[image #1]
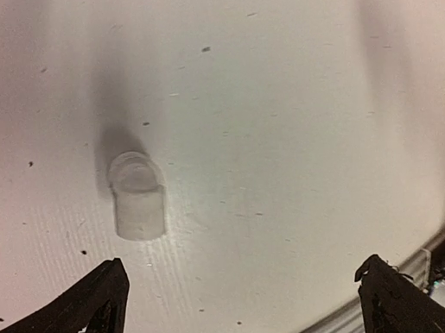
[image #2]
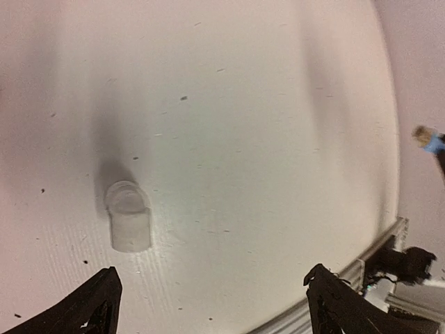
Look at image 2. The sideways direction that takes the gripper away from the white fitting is right.
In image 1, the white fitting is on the left.
